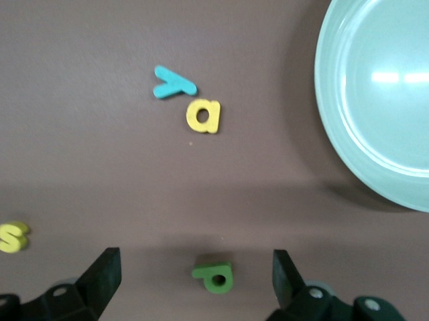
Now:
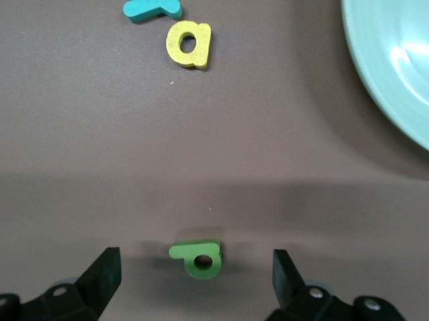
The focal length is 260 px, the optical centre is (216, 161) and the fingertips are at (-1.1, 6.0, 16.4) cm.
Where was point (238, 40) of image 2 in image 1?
[241, 113]
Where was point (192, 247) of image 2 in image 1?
[209, 269]
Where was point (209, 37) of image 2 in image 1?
[219, 111]
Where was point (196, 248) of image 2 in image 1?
[212, 269]
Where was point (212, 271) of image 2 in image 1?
[226, 286]
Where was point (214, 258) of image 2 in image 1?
[227, 277]
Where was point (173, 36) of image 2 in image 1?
[192, 111]
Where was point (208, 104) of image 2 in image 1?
[218, 158]
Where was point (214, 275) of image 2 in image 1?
[227, 289]
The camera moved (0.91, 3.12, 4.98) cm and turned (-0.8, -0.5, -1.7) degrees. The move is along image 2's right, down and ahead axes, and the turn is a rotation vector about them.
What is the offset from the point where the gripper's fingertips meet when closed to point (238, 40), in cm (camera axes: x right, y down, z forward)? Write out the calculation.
Same point in image 1: (241, 113)
Lens distortion: small
Without the rotation = (241, 113) rotated by (0.8, 0.5, 1.7) degrees = (245, 110)
Disparity in y = 110 - 40 = 70 px
Pixels from centre = 110 - 161 = -51 px
Depth = (focal length * move down - pixels from centre * move ahead) / disparity = (260 * 3.12 - (-51) * 4.98) / 70 = (811.2 - (-253.98)) / 70 = 1065.18 / 70 = 15.2 cm
Right of the camera = (x - centre x) * depth / focal length = (238 - 216) * 15.2 / 260 = 1.3 cm
Down from the camera = (y - centre y) * depth / focal length = (40 - 161) * 15.2 / 260 = -7.1 cm
Offset = (right, down, depth) - fingertips = (1.3, -7.1, 15.2) - (-1.1, 6.0, 16.4) = (2.4, -13.1, -1.2) cm
Would the fingertips close on that exact spot? no
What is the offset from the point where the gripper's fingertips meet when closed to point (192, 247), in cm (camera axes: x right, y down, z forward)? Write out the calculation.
Same point in image 1: (209, 269)
Lens distortion: small
Without the rotation = (209, 269) rotated by (0.8, 0.5, 1.7) degrees = (208, 265)
Disparity in y = 265 - 247 = 18 px
Pixels from centre = 265 - 161 = 104 px
Depth = (focal length * move down - pixels from centre * move ahead) / disparity = (260 * 3.12 - 104 * 4.98) / 18 = (811.2 - 517.92) / 18 = 293.28 / 18 = 16.3 cm
Right of the camera = (x - centre x) * depth / focal length = (192 - 216) * 16.3 / 260 = -1.5 cm
Down from the camera = (y - centre y) * depth / focal length = (247 - 161) * 16.3 / 260 = 5.4 cm
Offset = (right, down, depth) - fingertips = (-1.5, 5.4, 16.3) - (-1.1, 6.0, 16.4) = (-0.4, -0.6, -0.1) cm
Would the fingertips close on that exact spot? yes
